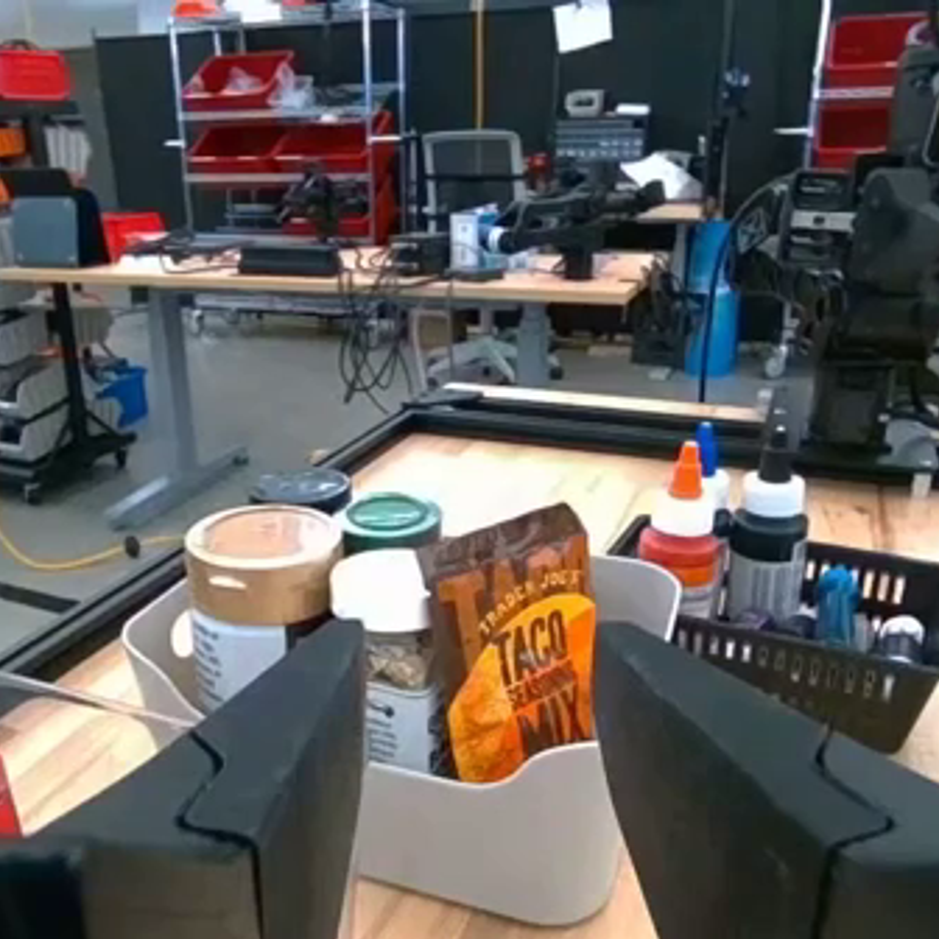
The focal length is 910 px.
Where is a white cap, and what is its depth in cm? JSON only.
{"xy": [378, 591], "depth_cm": 30.3}
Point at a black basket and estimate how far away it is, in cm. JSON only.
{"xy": [850, 688], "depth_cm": 37.1}
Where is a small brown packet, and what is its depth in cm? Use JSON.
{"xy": [510, 574], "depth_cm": 31.0}
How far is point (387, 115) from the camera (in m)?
4.593
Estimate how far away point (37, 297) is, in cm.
289.7
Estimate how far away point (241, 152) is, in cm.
490.9
